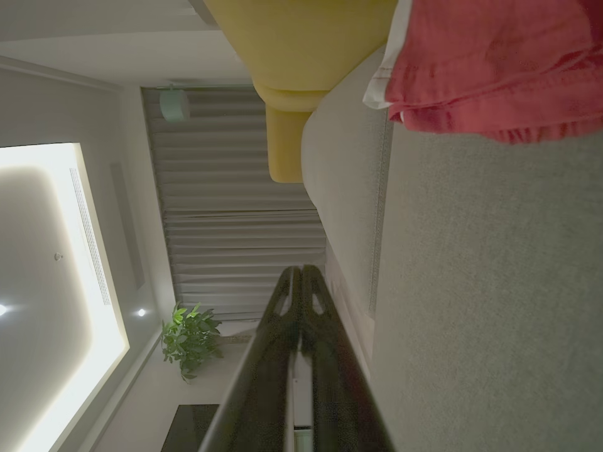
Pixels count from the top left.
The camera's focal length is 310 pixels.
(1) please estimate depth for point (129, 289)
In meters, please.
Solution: 3.591 meters.
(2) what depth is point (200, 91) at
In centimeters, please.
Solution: 347.6 centimeters.
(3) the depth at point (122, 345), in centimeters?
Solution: 332.4 centimeters.
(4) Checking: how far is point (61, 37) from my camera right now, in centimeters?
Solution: 160.3 centimeters.
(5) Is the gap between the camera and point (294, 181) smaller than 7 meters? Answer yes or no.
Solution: Yes.
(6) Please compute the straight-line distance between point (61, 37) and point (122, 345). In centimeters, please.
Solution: 297.9 centimeters.
